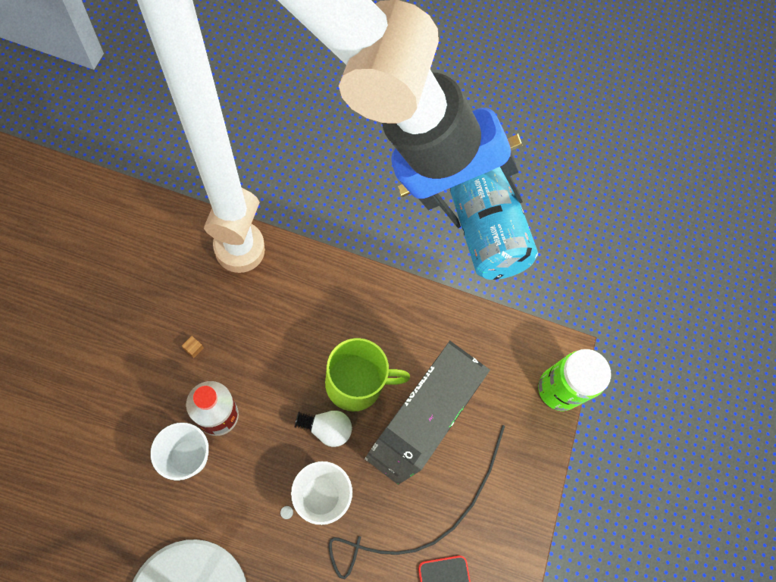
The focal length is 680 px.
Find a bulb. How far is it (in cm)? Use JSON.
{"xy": [326, 427], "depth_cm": 99.4}
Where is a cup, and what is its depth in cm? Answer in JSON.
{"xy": [179, 451], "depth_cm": 100.4}
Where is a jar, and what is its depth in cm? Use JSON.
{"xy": [574, 380], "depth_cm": 97.9}
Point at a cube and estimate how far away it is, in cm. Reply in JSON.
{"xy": [192, 346], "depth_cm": 104.2}
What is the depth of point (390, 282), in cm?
113.7
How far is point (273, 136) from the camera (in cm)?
197.6
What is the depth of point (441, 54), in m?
2.144
